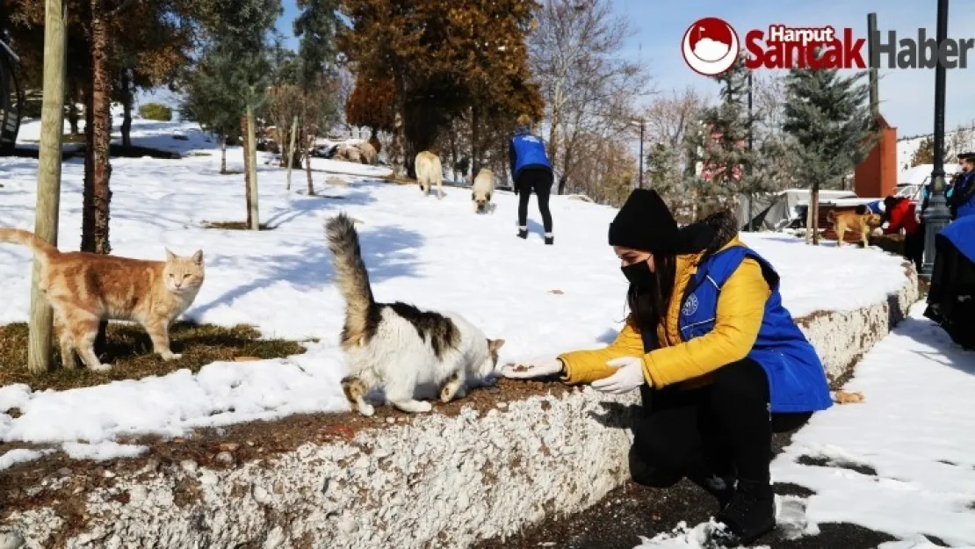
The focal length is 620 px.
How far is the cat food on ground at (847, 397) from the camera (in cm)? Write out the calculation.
Edges: (834, 396), (864, 396)
Physical size ≈ 23.5 cm
Size in pixels = 864 − 834 = 30 px
Distance = focal length × physical size ÷ size in pixels = 620 × 23.5 ÷ 30 = 485.7 cm
